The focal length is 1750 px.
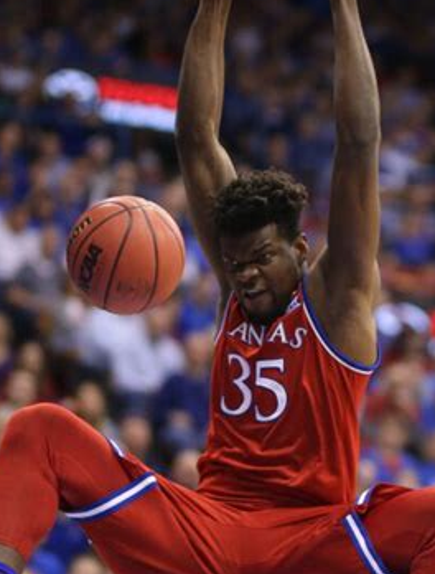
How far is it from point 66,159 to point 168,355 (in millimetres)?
2657

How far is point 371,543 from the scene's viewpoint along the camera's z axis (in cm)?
489

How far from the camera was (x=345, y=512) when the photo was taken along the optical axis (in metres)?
5.00

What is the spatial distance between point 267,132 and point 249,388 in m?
12.3

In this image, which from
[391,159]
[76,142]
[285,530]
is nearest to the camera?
[285,530]

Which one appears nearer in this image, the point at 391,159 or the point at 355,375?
the point at 355,375

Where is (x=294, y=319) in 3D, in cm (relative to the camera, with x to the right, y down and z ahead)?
(23, 10, 524)

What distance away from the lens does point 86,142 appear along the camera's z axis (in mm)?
15363

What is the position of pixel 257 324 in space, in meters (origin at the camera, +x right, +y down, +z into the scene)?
(0.12, 0.11, 5.30)

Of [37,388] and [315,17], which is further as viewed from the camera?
[315,17]

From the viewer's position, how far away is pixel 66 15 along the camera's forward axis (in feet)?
59.3

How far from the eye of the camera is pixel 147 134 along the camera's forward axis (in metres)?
16.2

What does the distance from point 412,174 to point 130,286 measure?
1299 centimetres

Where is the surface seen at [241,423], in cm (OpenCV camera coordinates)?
(7, 41, 527)

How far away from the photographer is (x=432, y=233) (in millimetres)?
16931

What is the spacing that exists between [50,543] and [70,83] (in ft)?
20.4

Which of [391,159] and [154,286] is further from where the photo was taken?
[391,159]

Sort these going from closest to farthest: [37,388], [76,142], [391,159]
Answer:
[37,388]
[76,142]
[391,159]

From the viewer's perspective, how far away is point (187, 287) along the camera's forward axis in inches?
543

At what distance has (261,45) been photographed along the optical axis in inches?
773

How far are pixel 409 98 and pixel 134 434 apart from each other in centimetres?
959

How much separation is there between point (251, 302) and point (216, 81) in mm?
986

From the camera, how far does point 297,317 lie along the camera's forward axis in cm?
524
